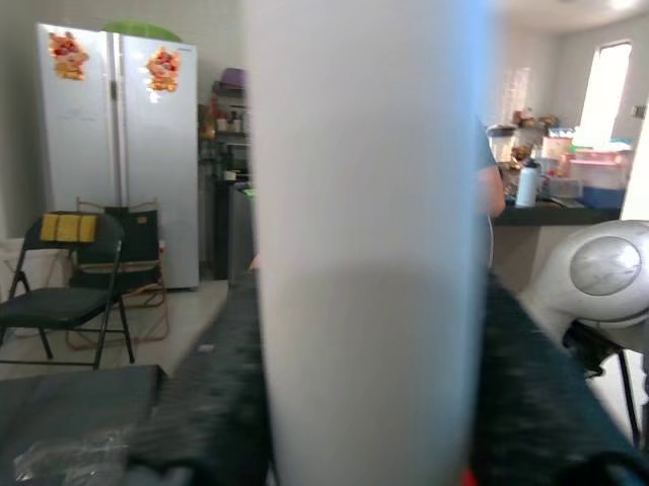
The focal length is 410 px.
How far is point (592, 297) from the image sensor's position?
10.87 inches

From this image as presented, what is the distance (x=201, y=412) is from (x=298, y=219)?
0.107 ft

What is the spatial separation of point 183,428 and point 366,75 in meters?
0.059

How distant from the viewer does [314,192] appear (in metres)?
0.064

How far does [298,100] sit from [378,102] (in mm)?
12

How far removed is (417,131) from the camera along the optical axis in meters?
0.062

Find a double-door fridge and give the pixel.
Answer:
(120, 152)

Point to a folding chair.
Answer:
(62, 288)

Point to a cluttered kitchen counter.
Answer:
(568, 213)

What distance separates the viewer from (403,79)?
6.1 centimetres

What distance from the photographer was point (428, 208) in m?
0.065

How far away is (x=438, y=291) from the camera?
0.066 meters

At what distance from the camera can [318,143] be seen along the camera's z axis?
0.063 metres

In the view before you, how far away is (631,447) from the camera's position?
6.0 cm

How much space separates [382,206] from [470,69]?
2.5cm

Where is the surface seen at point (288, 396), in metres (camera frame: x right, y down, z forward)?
(-0.006, 0.023, 0.061)

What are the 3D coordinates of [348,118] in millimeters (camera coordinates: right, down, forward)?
(3, -18, 61)
